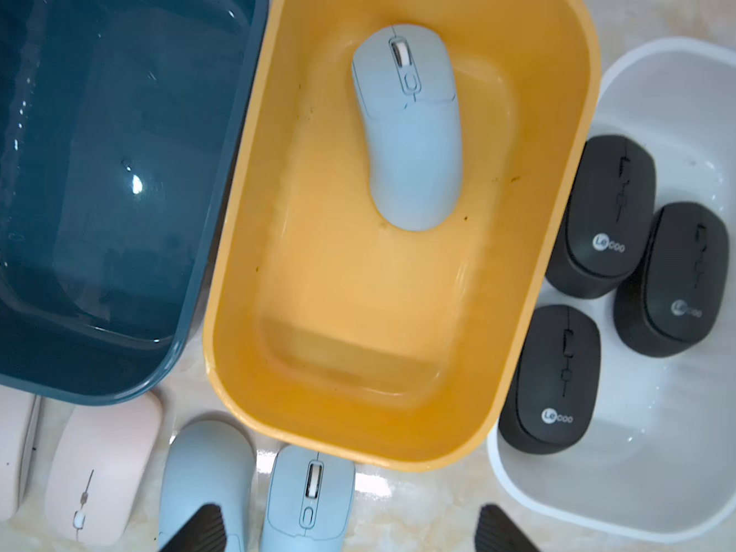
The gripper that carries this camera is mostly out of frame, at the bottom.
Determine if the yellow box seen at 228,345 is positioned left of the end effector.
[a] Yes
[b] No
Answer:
[a] Yes
